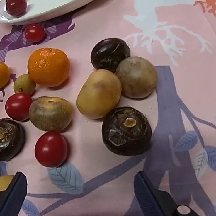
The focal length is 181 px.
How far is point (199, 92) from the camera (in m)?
0.15
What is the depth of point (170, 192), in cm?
13.3
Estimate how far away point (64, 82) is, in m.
0.20
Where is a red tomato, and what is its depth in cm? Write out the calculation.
Location: (51, 148)
Edge pixels: (51, 131), (51, 167)
Apparent size = 167 - 131 = 36 px
Physical size ≈ 3.2 cm
Depth = focal length * physical size / apparent size = 181 * 3.2 / 36 = 16.1 cm
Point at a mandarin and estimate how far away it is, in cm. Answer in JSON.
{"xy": [48, 66], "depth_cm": 17.3}
